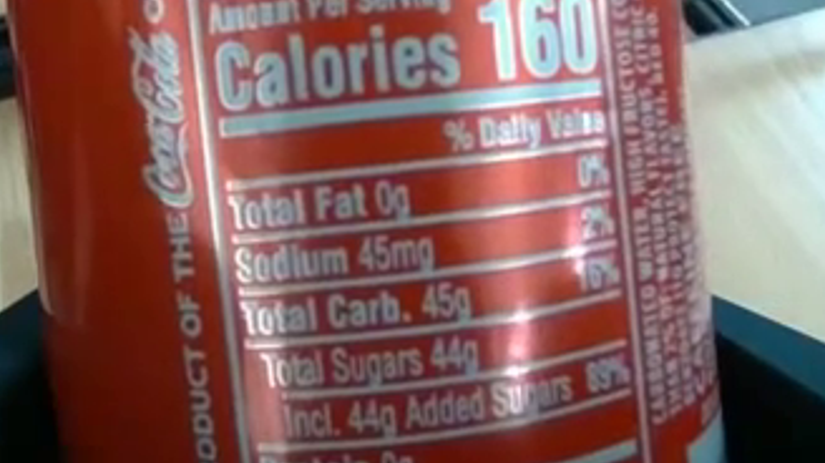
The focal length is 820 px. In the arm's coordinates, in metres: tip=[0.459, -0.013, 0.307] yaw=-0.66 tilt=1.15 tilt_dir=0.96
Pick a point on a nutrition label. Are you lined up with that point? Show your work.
Nutrition label: at (383, 174)
Spot straight below the gripper: (394, 308)
Offset right in the picture ≈ 0.000 m
Offset up in the picture ≈ -0.021 m (as if seen from straight overhead; perspective puts the point's pixel above the landing spot)
Picture right, in the arm's axes = (cos(yaw), sin(yaw)) = (cos(-0.66), sin(-0.66)) = (0.790, -0.613)
Picture up, in the arm's axes = (-sin(yaw), cos(yaw)) = (0.613, 0.790)
Move = offset right * picture right + offset up * picture up = 0.000 * (0.790, -0.613) + (-0.021) * (0.613, 0.790) = (-0.013, -0.017) m
Goal = tip + move = (0.459, -0.013) + (-0.013, -0.017) = (0.446, -0.030) m
Length of the move = sqrt((-0.013)^2 + (-0.017)^2) = 0.021 m
Lined up (within 0.02 m)? 0.021 >= 0.02, so no
